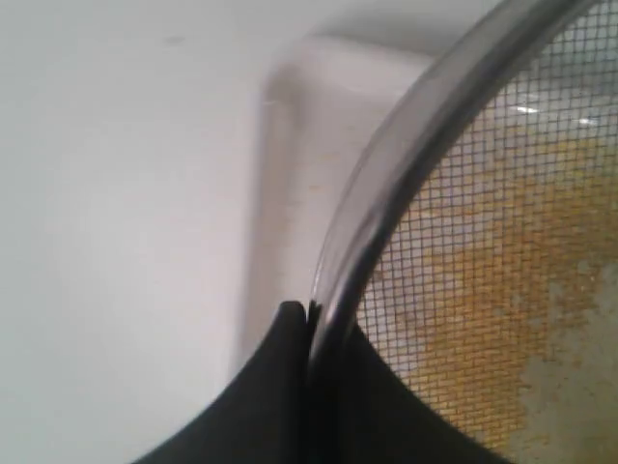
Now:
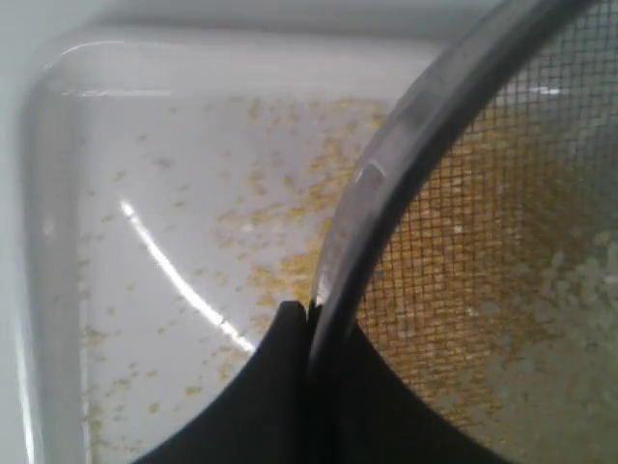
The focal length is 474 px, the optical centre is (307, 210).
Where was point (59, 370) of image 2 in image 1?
[265, 302]
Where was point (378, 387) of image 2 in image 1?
on the gripper
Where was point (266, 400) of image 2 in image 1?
on the gripper
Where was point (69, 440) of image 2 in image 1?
hidden
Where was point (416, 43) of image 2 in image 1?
out of view
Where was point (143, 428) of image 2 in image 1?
hidden
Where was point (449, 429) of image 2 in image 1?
on the gripper
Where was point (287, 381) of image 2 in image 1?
on the gripper
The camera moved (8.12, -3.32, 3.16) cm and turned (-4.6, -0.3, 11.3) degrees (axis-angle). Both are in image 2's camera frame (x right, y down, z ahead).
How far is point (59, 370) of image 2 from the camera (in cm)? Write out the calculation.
Same point in image 1: (265, 302)
Lens distortion: small
With the camera's turn undone = (265, 302) rotated by (4.6, 0.3, -11.3) degrees = (283, 269)
Parallax in x = 283 − 59 = 224 px
Pixels from centre = 283 − 307 = -24 px
Depth = (focal length × move right − pixels from centre × move ahead) / parallax = (474 × 8.12 − (-24) × 3.16) / 224 = (3848.88 − (-75.84)) / 224 = 3924.72 / 224 = 17.5 cm
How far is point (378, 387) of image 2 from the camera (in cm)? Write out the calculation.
Same point in image 1: it moves with the camera, so can't triangulate
Depth ≈ 7.9 cm
